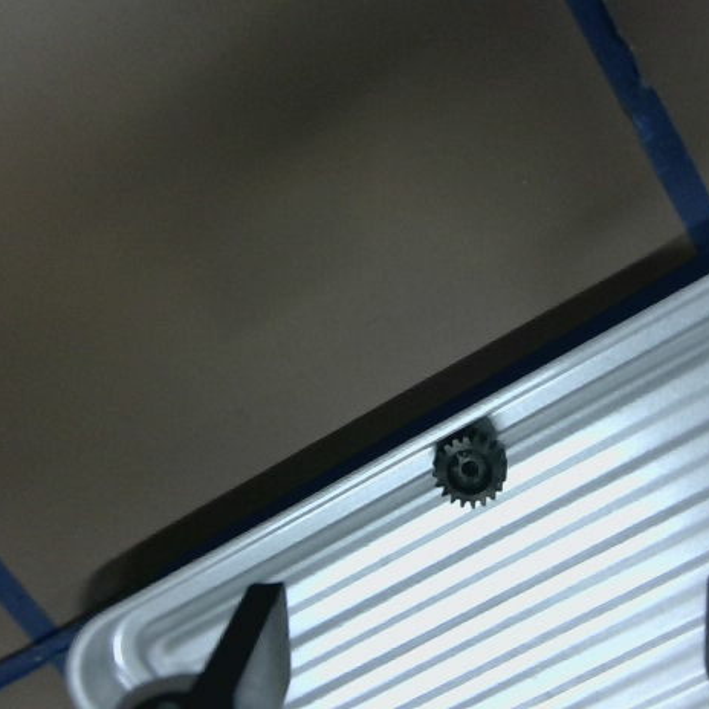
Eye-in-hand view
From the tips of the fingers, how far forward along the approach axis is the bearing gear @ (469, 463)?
Approx. 2 inches

